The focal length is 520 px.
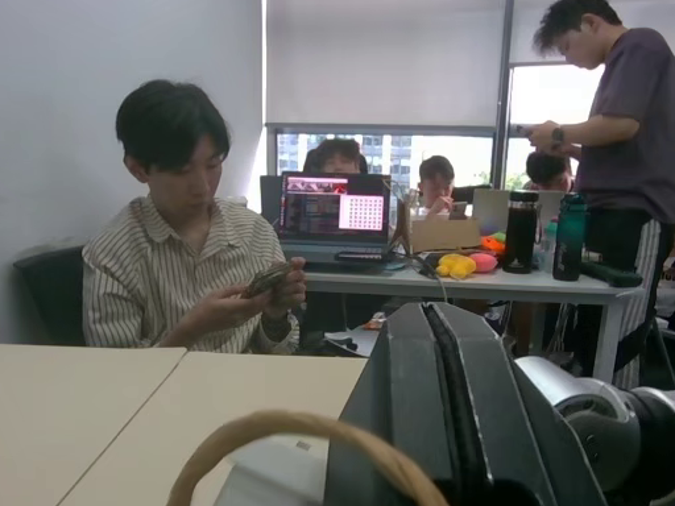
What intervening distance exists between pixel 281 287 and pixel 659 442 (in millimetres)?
699

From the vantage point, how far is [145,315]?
98.6 cm

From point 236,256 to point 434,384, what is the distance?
1.022 m

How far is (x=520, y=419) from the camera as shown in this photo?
62 millimetres

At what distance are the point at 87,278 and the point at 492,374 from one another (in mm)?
999

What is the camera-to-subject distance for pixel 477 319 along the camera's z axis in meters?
0.083

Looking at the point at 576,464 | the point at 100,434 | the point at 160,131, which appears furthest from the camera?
the point at 160,131

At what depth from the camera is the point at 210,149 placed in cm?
95.5

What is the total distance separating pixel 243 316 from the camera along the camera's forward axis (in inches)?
36.97

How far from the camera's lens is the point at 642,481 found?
26.4 cm

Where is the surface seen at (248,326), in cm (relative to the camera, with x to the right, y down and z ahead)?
(-17.9, 15.0, 106.1)

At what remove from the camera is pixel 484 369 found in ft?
0.225

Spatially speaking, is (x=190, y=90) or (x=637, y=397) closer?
(x=637, y=397)

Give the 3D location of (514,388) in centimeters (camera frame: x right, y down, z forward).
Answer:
(2.3, 1.8, 6.6)

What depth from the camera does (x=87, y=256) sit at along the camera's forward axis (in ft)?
3.147

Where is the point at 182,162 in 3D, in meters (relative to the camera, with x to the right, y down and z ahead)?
(-0.269, -0.157, 0.933)

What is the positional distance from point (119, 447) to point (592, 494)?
0.542 metres

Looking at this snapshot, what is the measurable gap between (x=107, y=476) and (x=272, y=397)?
210mm

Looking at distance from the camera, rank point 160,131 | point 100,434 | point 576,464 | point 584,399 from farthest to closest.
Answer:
point 160,131 → point 100,434 → point 584,399 → point 576,464

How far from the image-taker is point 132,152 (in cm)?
93.5

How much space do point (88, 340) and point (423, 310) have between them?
95.9 cm

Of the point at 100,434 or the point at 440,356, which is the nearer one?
the point at 440,356

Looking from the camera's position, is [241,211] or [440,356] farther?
[241,211]
